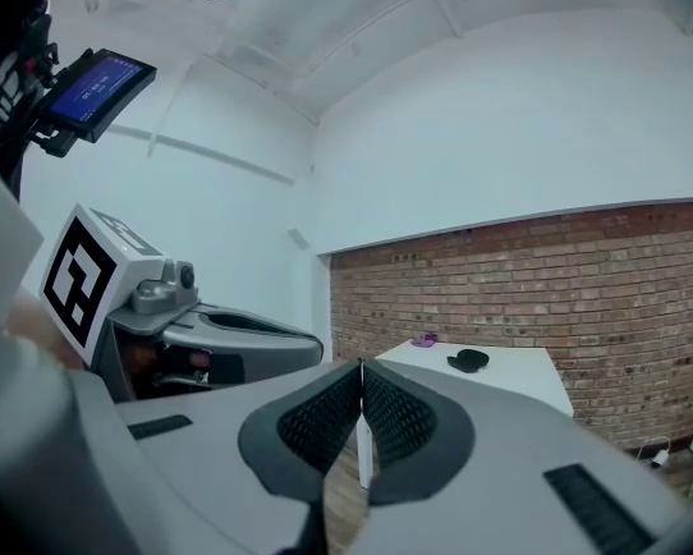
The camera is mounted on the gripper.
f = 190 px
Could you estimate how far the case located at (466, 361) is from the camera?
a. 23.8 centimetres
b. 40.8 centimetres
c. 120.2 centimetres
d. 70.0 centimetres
d.
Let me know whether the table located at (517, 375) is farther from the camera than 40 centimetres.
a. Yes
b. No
a.
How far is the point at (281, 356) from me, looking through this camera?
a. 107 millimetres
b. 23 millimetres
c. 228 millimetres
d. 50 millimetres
a.
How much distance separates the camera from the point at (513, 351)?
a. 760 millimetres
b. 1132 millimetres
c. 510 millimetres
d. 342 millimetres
a.
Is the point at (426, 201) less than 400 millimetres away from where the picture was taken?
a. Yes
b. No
b.
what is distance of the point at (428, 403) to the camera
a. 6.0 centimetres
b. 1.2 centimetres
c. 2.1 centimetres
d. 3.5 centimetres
a.
